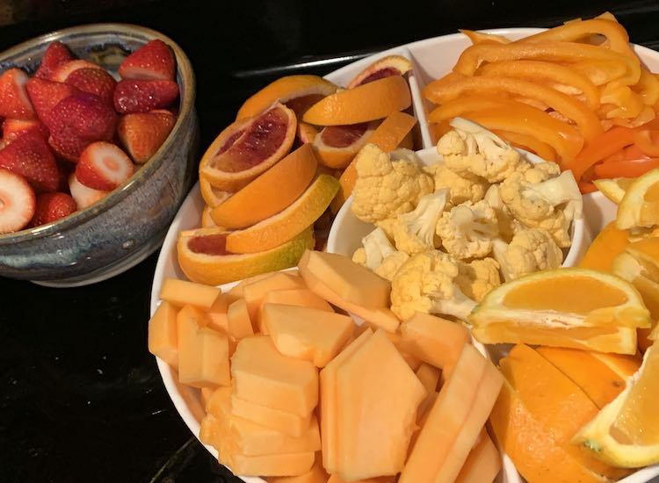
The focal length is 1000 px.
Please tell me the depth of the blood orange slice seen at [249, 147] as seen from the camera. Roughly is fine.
57 cm

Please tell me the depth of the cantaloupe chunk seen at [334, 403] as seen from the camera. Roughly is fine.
45 cm

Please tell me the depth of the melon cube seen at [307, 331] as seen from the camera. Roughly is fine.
46 cm

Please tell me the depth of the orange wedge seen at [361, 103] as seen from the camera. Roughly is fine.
57 cm

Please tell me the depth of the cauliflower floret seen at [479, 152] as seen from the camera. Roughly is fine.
52 cm

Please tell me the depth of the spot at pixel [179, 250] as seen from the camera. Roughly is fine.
56 cm

